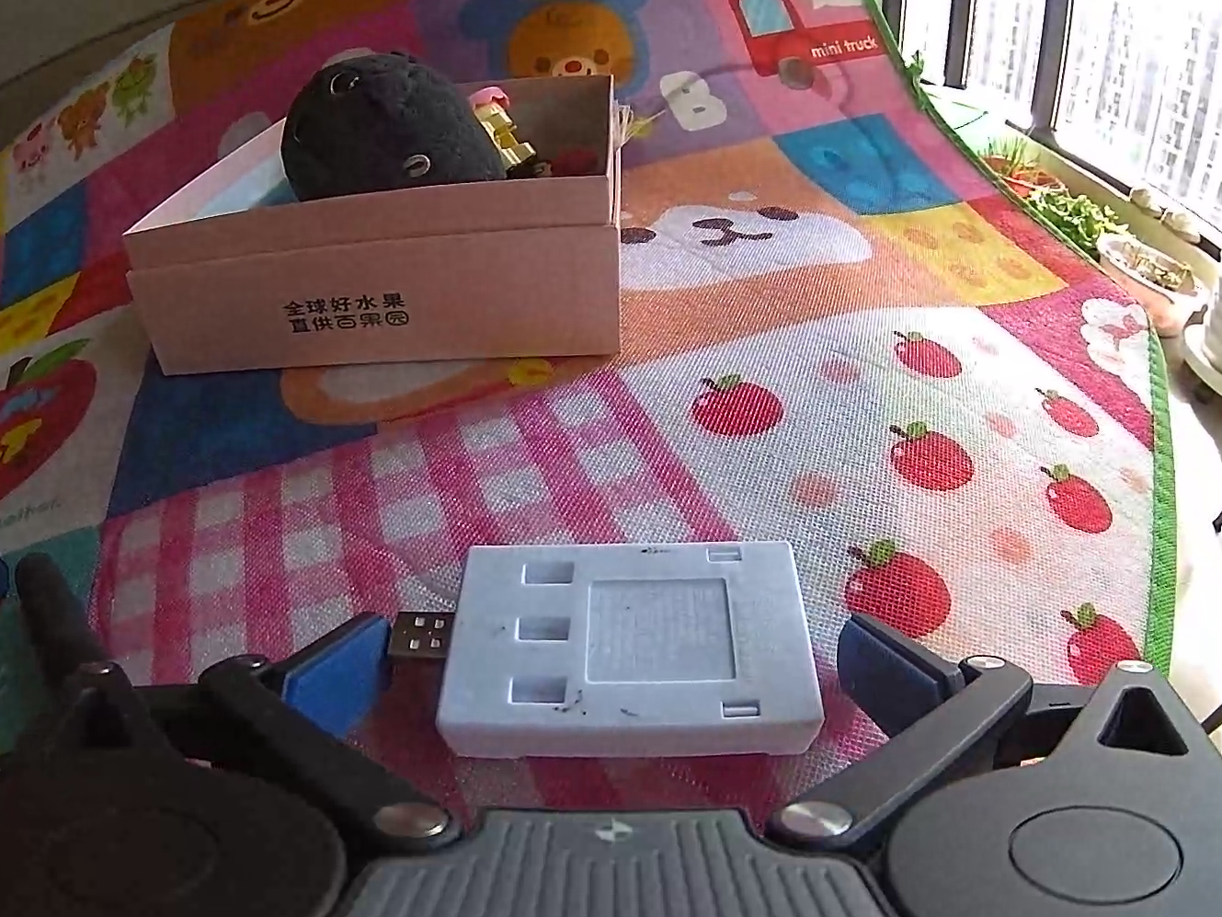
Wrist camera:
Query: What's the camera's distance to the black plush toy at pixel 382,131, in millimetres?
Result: Approximately 196 millimetres
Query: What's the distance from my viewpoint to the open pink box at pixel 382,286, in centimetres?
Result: Approximately 22.4 centimetres
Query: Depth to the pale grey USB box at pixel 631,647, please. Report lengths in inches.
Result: Approximately 4.8 inches
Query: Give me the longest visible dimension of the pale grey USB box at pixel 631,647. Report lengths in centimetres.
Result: Approximately 6.7 centimetres
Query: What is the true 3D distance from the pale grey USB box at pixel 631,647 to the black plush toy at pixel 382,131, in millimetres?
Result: Approximately 177 millimetres
